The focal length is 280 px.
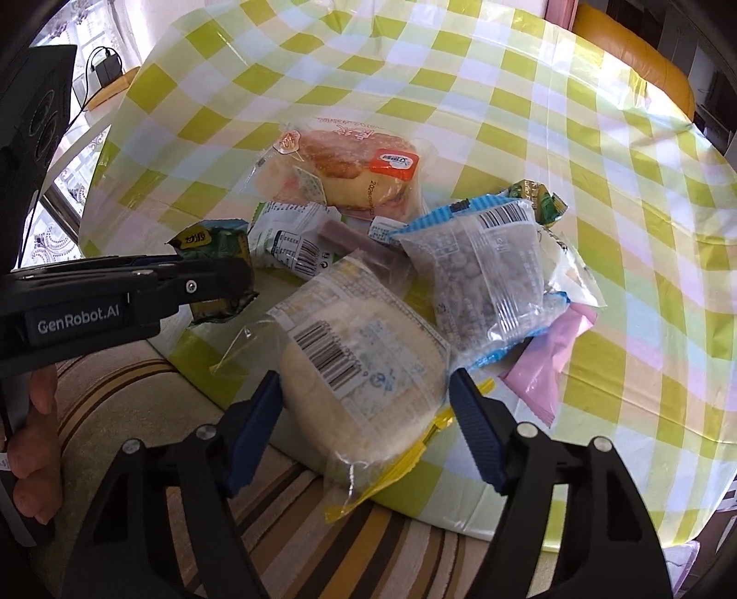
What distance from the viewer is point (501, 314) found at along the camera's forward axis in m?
0.106

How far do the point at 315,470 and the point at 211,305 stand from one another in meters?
0.098

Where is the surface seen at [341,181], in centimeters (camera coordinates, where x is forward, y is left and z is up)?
(16.1, 1.6, 7.4)

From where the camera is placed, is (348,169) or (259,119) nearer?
(348,169)

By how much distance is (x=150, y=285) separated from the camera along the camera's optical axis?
0.059 meters

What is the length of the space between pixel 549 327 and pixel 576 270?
0.127ft

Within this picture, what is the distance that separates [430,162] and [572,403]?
213mm

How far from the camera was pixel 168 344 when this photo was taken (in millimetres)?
151

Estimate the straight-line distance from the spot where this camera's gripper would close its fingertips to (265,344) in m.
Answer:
0.064

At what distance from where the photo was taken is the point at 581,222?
7.60 inches

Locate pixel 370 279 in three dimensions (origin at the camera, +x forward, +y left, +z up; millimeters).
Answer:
(119, -1, 10)

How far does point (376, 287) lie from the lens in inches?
4.61

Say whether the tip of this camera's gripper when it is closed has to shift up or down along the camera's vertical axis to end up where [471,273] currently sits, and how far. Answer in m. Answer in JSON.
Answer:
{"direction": "up", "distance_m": 0.049}

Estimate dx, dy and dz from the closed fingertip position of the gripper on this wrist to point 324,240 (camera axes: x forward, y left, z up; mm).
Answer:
(23, 25, 71)

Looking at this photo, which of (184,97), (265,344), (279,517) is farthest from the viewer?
(184,97)

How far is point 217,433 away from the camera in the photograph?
0.068 m

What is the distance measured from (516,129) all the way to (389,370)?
327 mm

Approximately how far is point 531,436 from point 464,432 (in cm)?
3.0

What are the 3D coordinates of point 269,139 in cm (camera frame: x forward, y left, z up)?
(24.6, 10.1, 17.0)

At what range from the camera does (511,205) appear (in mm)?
117

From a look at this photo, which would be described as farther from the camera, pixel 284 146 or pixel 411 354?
pixel 284 146

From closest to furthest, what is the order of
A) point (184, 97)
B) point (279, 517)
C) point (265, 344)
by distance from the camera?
point (279, 517) < point (265, 344) < point (184, 97)

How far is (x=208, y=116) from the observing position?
265 mm

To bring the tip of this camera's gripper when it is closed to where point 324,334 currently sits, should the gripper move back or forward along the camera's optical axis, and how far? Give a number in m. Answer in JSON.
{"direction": "back", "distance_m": 0.025}

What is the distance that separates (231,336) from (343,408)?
0.095 metres

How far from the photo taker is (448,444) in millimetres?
125

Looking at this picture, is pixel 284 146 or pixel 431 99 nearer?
pixel 284 146
